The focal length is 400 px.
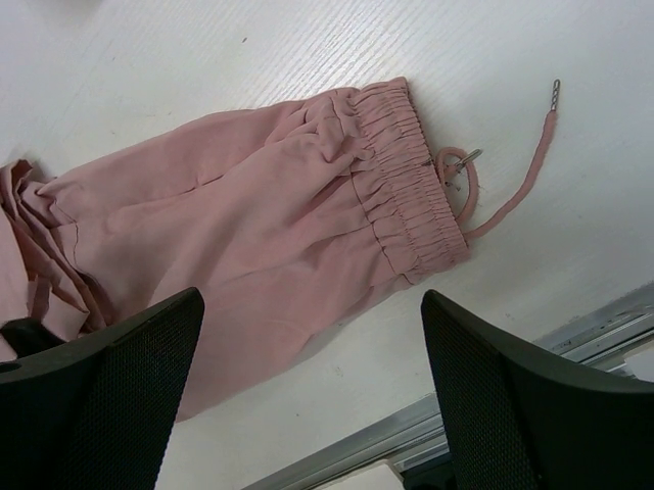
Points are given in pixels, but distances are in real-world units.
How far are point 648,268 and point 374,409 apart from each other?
0.740ft

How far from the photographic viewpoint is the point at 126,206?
0.328 meters

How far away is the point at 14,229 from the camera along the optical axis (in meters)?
0.346

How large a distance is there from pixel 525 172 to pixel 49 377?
26.6cm

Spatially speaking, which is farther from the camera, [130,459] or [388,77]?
[388,77]

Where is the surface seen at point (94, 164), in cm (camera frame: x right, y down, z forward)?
(-18.9, -7.0, 32.2)

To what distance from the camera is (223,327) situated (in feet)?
1.050

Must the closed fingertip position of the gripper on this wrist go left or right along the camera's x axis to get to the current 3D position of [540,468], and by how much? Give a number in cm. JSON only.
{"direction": "right", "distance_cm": 4.3}

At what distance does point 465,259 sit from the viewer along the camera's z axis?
283mm

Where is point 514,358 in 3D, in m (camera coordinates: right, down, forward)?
(0.039, 0.023, 0.084)

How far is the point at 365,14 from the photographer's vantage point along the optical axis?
10.11 inches

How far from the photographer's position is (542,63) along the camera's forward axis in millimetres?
235

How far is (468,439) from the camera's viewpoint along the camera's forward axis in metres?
0.101

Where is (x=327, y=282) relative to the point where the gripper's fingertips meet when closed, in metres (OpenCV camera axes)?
(0.006, 0.005, 0.129)

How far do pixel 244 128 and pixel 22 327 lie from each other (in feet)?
0.620

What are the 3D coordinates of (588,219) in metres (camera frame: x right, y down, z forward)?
(0.166, -0.020, 0.252)

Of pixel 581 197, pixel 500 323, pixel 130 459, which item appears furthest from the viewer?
pixel 500 323

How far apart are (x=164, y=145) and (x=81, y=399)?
0.258 meters

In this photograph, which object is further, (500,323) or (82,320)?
(82,320)

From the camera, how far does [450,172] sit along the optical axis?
0.267 metres

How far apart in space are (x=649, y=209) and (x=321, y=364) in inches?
10.18

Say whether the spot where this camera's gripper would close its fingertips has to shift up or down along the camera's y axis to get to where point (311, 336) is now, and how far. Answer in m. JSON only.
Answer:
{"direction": "down", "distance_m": 0.046}

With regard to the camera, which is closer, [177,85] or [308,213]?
[308,213]

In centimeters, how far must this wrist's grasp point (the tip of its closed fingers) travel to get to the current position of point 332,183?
12.1

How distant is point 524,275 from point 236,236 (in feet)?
0.665

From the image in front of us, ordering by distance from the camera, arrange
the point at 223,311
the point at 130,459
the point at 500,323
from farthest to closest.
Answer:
the point at 223,311 → the point at 500,323 → the point at 130,459

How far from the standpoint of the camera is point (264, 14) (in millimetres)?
276
